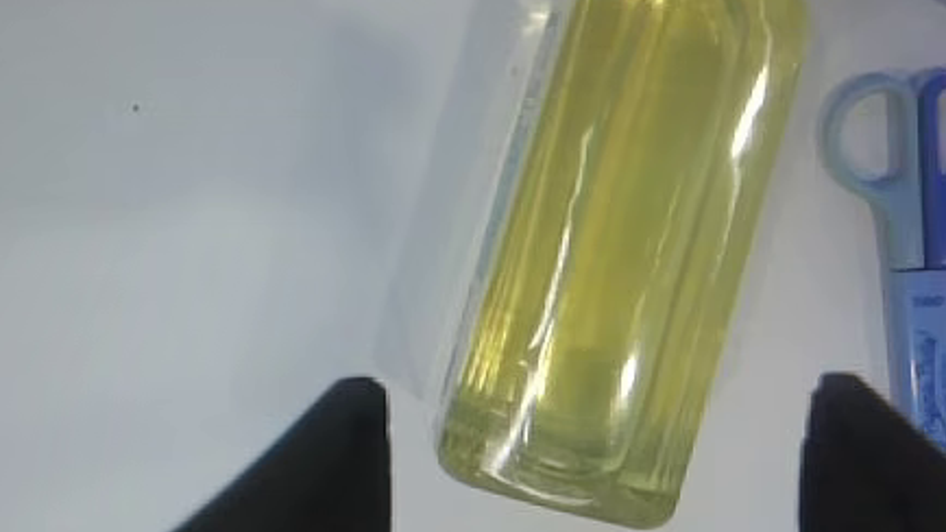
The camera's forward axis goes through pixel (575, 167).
In the camera frame (x forward, y left, z up), what are the coordinates of the bottle if the origin is placed at the point where the gripper's fingertips meet? Use meters.

(0.122, -0.007, 0.014)

Could you estimate how far the blue scissors is from the gripper's fingertips in each direction? Please give signed x, y, z in meters, where the axes are x forward, y left, z up.

(0.181, -0.094, 0.023)

